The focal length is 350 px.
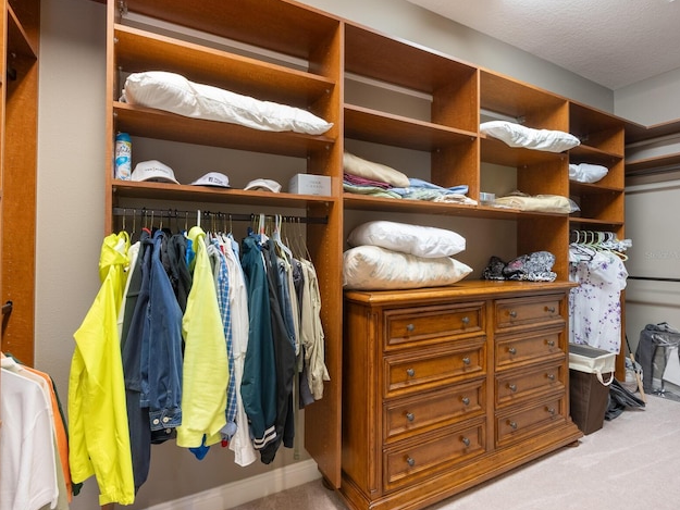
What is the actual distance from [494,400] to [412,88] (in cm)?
188

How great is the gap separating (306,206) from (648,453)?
2.45 m

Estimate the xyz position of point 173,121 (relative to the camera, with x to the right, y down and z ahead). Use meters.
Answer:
(-0.63, -0.51, 1.33)

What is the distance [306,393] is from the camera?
153 centimetres

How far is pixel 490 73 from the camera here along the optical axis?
201 centimetres

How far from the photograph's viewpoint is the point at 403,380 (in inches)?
62.4

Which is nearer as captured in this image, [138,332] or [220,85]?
[138,332]

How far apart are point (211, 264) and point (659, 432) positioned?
9.79ft

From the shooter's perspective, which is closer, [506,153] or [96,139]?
[96,139]

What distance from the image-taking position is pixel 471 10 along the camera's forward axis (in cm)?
226

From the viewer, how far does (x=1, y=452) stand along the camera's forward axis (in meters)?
0.94

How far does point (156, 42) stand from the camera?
1.28m

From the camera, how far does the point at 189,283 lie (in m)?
1.28

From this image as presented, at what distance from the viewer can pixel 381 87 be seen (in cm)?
213

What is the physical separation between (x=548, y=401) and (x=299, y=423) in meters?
1.47

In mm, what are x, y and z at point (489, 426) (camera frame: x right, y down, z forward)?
(775, 894, 1844)

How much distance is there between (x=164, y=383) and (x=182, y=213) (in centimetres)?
72

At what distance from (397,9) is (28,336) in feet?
8.24

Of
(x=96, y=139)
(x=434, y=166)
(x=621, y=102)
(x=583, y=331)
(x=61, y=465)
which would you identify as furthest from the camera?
(x=621, y=102)

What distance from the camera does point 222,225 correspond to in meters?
1.68

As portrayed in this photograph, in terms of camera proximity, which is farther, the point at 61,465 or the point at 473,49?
the point at 473,49

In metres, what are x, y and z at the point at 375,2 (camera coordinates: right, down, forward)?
(0.21, -1.50, 2.09)

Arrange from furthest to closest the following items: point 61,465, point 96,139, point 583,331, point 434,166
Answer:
point 583,331 → point 434,166 → point 96,139 → point 61,465
